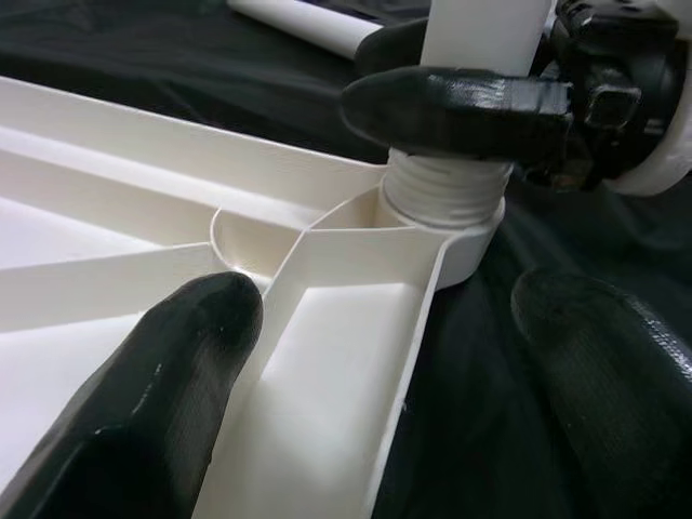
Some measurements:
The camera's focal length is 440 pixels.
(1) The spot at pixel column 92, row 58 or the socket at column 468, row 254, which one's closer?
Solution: socket at column 468, row 254
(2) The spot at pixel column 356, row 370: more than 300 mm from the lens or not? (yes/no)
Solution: no
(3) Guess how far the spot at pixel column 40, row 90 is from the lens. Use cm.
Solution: 23.3
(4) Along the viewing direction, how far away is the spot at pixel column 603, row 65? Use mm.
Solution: 141
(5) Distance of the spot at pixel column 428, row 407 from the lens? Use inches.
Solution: 7.0
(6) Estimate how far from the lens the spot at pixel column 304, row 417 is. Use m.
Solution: 0.150
